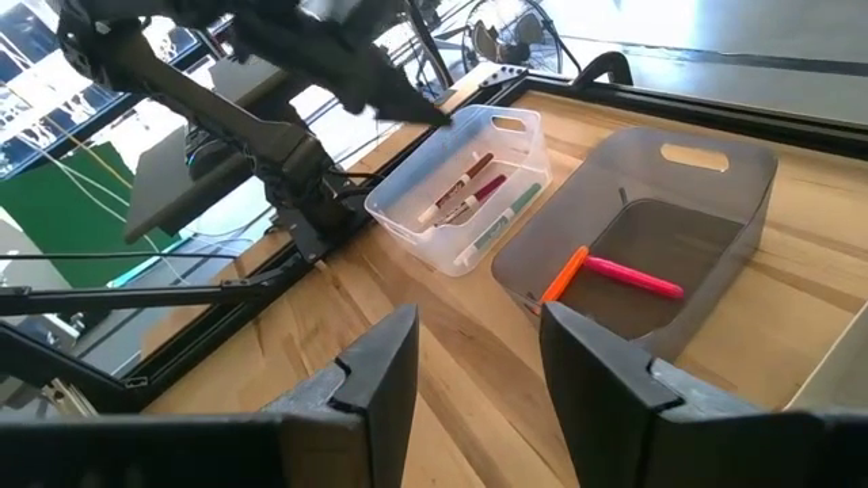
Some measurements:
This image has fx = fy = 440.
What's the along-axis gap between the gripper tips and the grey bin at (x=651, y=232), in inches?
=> Estimated 11.5 in.
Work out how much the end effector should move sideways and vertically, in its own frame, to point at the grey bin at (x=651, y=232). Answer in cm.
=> The gripper should go 18.3 cm right and 7.8 cm down.
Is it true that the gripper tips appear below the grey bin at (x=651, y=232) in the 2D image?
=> Yes.
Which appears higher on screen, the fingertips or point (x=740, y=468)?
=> In the photo, the fingertips appear higher than point (x=740, y=468).
